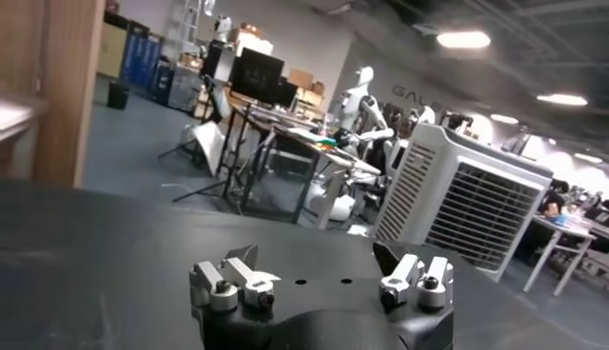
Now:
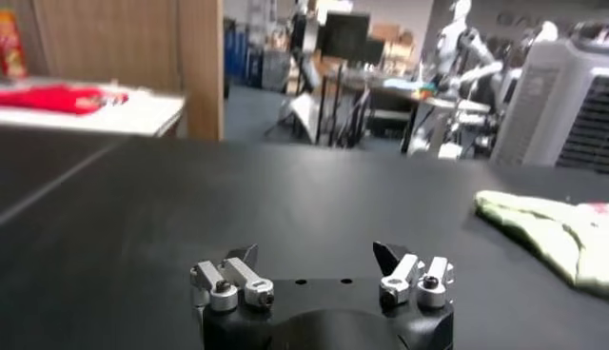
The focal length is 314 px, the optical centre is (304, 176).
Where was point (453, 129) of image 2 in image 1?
[348, 183]
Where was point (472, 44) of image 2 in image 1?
[371, 108]
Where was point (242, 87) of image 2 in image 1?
[144, 100]
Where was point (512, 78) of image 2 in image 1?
[400, 146]
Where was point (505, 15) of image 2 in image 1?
[399, 87]
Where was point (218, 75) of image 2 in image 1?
[86, 91]
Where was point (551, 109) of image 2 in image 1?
[427, 184]
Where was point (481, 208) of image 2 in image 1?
hidden
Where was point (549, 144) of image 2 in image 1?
[424, 215]
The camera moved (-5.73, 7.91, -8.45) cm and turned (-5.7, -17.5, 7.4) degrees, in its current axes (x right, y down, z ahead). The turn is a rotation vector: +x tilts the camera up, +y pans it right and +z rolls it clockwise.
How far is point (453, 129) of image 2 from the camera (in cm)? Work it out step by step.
Match in image 1: (348, 183)
Lens distortion: small
Corrected for the turn = (348, 183) rotated by (5.7, 17.5, -7.4) degrees = (452, 138)
Shift in y = 138 - 129 = 9 px, too small to triangulate
Depth by eye ≈ 216.7 cm
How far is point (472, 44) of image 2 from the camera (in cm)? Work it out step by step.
Match in image 1: (371, 108)
Lens distortion: small
Corrected for the turn = (371, 108) rotated by (5.7, 17.5, -7.4) degrees = (472, 48)
Shift in y = 48 - 44 = 4 px, too small to triangulate
Depth by eye ≈ 253.9 cm
